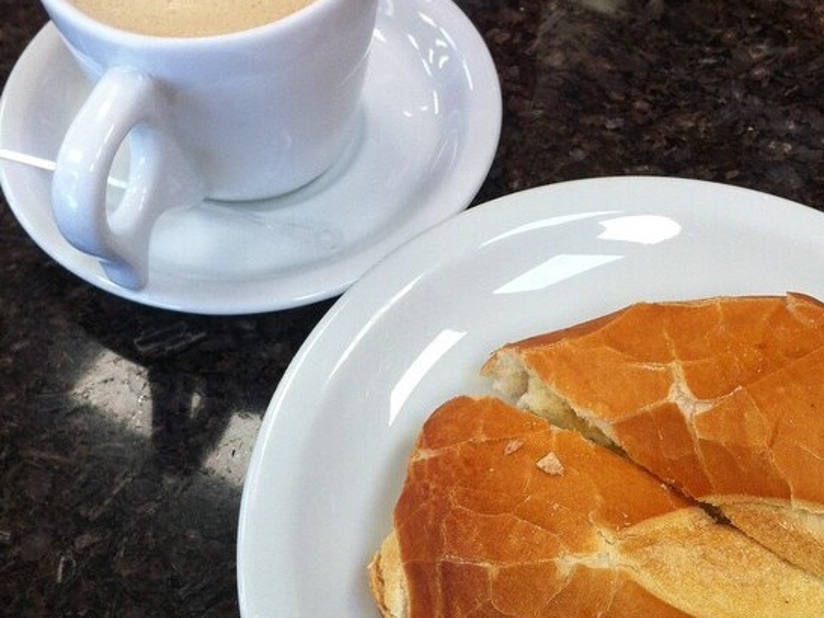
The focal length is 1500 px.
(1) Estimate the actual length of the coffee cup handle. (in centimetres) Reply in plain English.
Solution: Estimated 4.8 cm.
